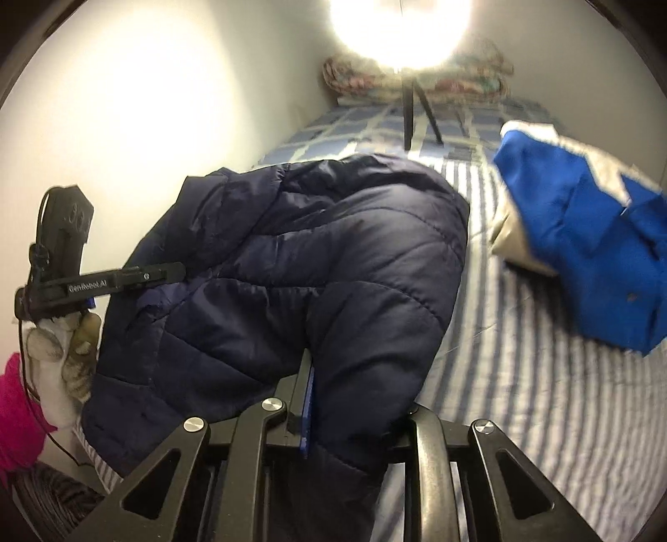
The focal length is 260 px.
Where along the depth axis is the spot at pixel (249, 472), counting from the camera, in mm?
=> approximately 50 millimetres
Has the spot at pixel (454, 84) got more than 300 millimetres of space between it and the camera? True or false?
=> true
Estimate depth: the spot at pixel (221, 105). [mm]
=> approximately 521 millimetres
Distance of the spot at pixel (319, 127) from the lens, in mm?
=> approximately 701 millimetres
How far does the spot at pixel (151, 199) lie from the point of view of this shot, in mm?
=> approximately 428 millimetres
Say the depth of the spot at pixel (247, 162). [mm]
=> approximately 679 millimetres
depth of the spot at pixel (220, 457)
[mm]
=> approximately 62 millimetres
